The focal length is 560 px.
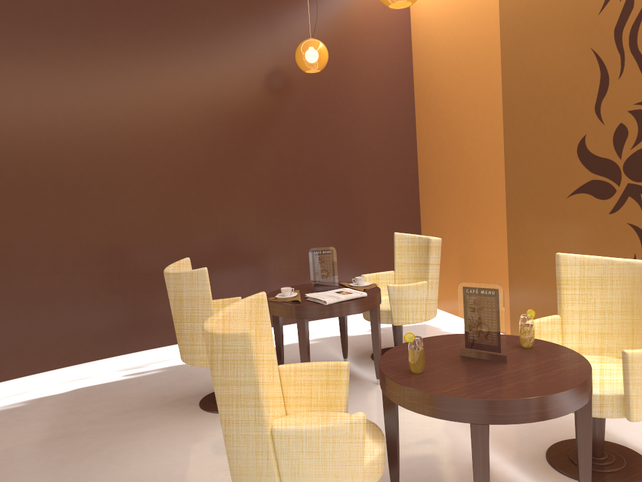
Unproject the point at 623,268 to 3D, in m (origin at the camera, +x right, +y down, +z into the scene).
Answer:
(1.59, 0.15, 2.93)

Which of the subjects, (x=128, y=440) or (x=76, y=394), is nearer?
(x=128, y=440)

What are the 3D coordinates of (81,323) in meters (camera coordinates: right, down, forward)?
(-2.05, 0.71, 4.76)

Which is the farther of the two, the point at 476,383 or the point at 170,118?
the point at 170,118

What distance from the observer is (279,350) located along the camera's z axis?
14.4 ft

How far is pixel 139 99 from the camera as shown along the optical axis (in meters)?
4.92

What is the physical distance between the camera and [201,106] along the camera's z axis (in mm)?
5170

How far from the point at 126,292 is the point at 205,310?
5.67ft

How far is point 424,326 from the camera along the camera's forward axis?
560cm

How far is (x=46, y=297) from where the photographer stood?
460cm

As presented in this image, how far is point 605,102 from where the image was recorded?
353cm

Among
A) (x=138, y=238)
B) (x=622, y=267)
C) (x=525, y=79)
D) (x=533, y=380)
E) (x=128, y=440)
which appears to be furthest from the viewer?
(x=138, y=238)

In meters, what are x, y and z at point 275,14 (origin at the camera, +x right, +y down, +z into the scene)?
(-0.44, -2.20, 5.39)

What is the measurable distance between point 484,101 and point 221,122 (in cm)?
239

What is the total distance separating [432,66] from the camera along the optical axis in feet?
18.1

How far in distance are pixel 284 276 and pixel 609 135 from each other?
10.5ft

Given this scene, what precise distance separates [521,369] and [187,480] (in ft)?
5.87

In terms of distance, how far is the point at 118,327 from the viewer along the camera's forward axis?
4927 millimetres

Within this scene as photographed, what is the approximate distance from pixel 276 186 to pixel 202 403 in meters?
2.35

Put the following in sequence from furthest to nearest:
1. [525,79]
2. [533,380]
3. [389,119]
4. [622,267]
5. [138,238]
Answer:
[389,119]
[138,238]
[525,79]
[622,267]
[533,380]

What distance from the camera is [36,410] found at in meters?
4.04

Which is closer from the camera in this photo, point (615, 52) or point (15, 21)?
point (615, 52)

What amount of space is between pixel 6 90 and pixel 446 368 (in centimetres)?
401
